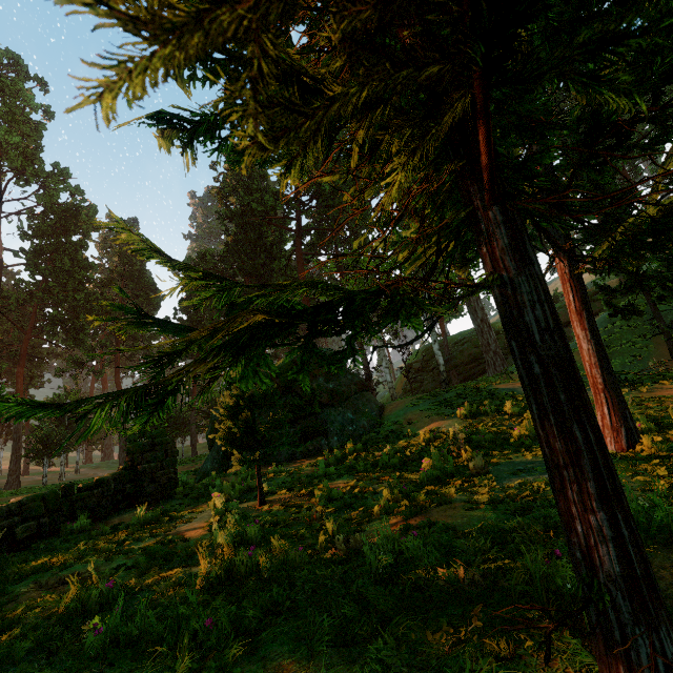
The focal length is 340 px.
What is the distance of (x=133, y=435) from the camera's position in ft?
63.9

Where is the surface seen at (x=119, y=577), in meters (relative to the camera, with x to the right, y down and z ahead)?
(-2.95, 3.28, 4.57)

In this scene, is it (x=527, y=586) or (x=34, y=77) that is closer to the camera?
(x=527, y=586)

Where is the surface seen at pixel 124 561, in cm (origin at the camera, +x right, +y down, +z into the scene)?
(-333, 353, 529)

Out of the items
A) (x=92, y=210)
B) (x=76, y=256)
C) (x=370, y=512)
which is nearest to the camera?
(x=370, y=512)

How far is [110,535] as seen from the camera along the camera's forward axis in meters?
6.94

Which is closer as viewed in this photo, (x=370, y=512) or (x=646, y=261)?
(x=370, y=512)

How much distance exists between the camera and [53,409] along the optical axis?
1193mm

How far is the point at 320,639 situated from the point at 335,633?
0.38ft

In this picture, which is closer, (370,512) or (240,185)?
(370,512)

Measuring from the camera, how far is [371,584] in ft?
8.88

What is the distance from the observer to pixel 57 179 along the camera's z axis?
37.8 meters

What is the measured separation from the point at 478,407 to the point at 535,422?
12780mm

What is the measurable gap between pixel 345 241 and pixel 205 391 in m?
46.5

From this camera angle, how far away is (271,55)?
657 millimetres

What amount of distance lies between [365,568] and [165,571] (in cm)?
302

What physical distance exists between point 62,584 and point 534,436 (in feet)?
33.3

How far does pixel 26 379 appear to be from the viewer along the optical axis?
149 ft

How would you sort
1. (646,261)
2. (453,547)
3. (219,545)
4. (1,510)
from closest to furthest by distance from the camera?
(453,547)
(219,545)
(646,261)
(1,510)

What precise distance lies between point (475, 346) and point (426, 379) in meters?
7.51

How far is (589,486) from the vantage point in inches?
42.0

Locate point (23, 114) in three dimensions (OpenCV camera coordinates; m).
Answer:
(-38.15, -27.12, 41.03)

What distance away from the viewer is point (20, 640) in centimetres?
331
